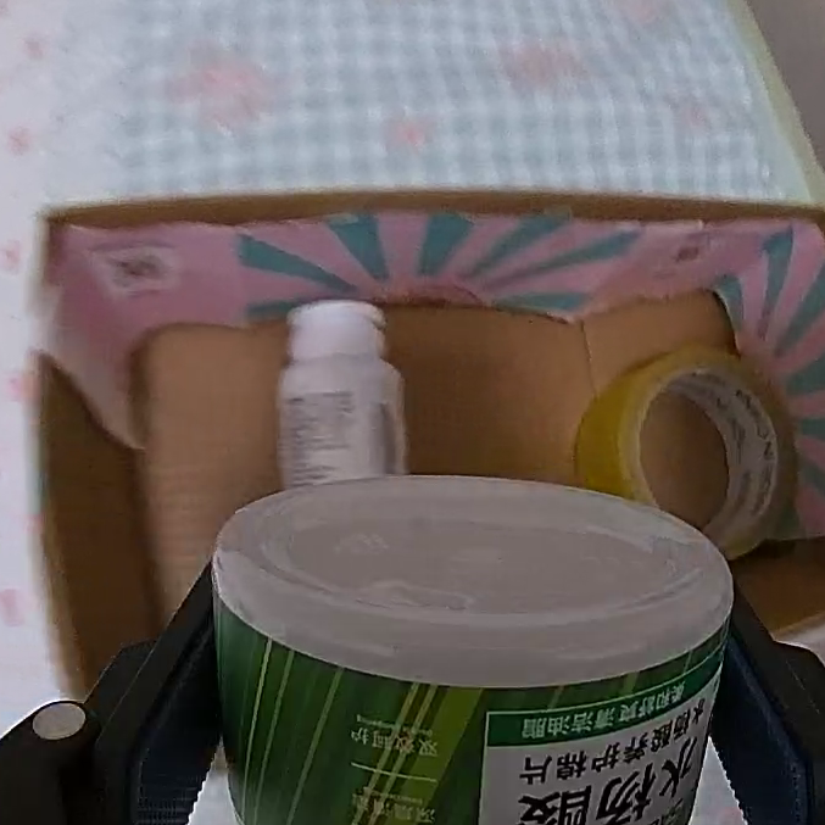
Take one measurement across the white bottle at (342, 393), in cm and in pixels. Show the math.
True size ≈ 4.5 cm
Opposite edges: (278, 395), (402, 392)
Size in the image = sqrt((402 - 278)^2 + (395 - 392)^2) = 124 px
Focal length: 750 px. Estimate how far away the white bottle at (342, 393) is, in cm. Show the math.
Distance = focal length * true size / size in the image = 750 * 4.5 / 124 = 27.2 cm
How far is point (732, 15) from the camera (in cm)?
43.1
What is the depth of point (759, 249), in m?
0.309
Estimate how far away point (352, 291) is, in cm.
29.5
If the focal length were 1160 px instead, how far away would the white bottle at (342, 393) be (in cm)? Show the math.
Distance = focal length * true size / size in the image = 1160 * 4.5 / 124 = 42.1 cm
